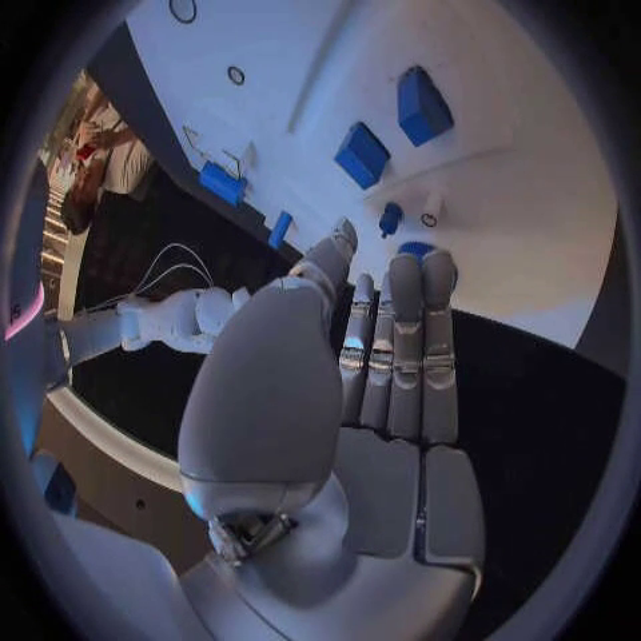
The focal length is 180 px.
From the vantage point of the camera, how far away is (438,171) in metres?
0.065

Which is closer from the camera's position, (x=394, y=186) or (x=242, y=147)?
(x=394, y=186)

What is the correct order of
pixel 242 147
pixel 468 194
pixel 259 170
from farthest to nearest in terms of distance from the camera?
pixel 259 170 > pixel 242 147 > pixel 468 194

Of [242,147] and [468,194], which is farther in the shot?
[242,147]

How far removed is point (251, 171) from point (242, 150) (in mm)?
52

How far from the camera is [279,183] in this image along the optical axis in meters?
0.165

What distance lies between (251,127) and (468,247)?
17.5cm

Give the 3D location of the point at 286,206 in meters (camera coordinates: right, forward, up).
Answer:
(-0.042, 0.202, 0.114)

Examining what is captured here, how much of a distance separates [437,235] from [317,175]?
98 millimetres

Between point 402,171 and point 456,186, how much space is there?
2.9cm

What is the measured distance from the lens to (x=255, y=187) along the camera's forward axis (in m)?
0.205

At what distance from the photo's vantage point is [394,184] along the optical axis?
90 millimetres

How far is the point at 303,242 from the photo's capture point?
274 mm

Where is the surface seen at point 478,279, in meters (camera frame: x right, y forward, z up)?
(0.130, 0.112, 0.028)

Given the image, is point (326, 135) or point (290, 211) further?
point (290, 211)

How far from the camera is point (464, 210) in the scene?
7.4cm

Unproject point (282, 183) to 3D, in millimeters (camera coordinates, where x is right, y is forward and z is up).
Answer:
(-39, 163, 114)

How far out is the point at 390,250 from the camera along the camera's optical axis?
0.549 feet

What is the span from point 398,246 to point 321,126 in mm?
108

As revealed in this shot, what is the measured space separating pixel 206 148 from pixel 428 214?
209 millimetres

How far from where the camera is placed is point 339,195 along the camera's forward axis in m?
0.133

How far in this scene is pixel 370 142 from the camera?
0.221ft

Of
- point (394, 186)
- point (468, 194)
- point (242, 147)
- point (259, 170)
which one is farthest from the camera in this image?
point (259, 170)
